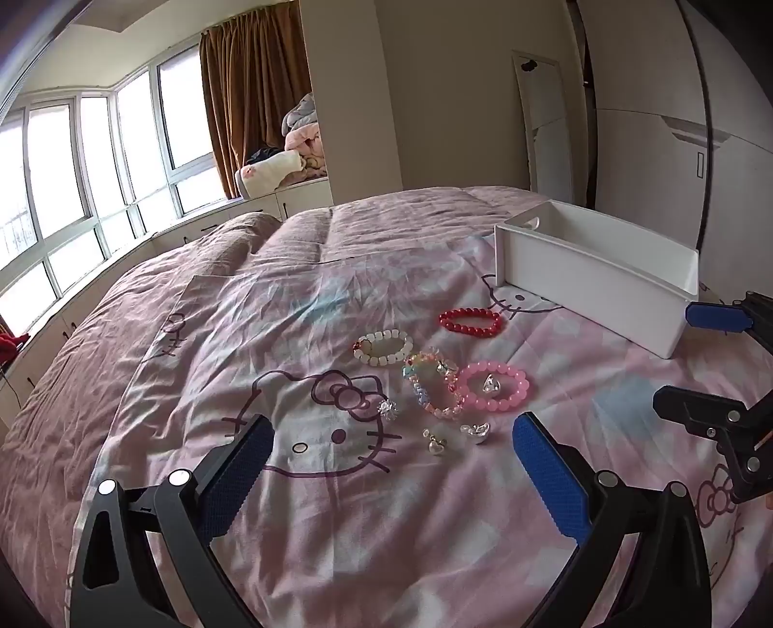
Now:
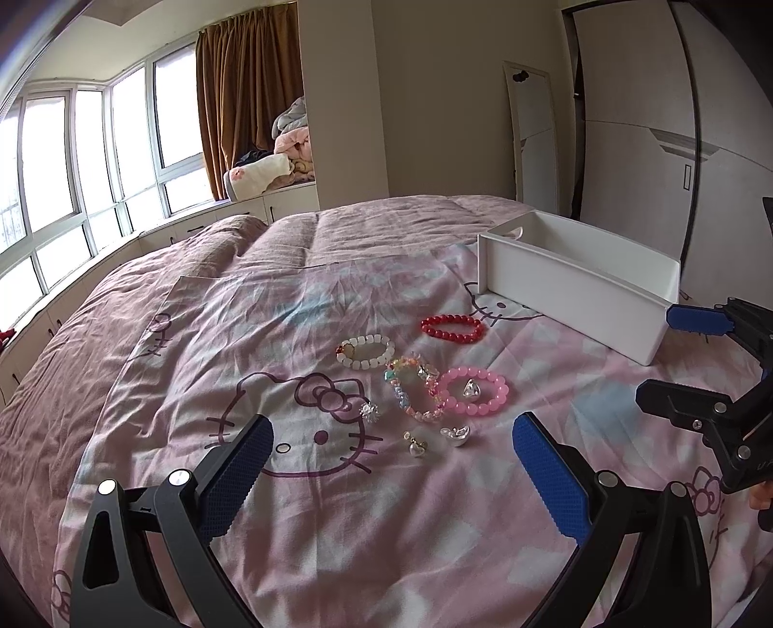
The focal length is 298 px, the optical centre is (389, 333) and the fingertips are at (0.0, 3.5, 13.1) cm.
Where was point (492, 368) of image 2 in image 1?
[512, 363]
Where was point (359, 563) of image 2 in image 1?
[376, 564]
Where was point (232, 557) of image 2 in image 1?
[248, 559]
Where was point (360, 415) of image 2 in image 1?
[378, 413]
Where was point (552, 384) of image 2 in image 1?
[573, 378]
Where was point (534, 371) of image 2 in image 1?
[554, 365]
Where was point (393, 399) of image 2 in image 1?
[411, 396]
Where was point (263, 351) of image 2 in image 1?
[279, 349]
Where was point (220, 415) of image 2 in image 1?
[236, 415]
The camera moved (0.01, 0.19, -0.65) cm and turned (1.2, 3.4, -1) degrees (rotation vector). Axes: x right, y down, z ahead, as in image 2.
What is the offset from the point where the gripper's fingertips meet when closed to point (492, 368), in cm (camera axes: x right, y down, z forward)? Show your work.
Match in image 1: (512, 363)
Lens distortion: small
Without the rotation = (512, 363) rotated by (-1.2, -3.4, 1) degrees = (491, 371)
Parallax in y = 371 - 368 = 3 px, too small to triangulate
Estimated depth ≈ 32.9 cm
Right of the camera ≈ 11.9 cm
Down from the camera ≈ 4.1 cm
From the fingertips = (right, down, depth) - fingertips = (11.9, 4.1, 32.9) - (0.0, 3.5, 13.1) = (11.9, 0.6, 19.8) cm
Between the fingers? no
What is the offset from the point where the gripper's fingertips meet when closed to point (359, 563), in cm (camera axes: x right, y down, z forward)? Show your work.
Match in image 1: (376, 564)
Lens distortion: too large to triangulate
Estimated depth ≈ 16.3 cm
Right of the camera ≈ -2.1 cm
Down from the camera ≈ 16.2 cm
From the fingertips = (right, down, depth) - fingertips = (-2.1, 16.2, 16.3) - (0.0, 3.5, 13.1) = (-2.1, 12.7, 3.2) cm
Between the fingers? no
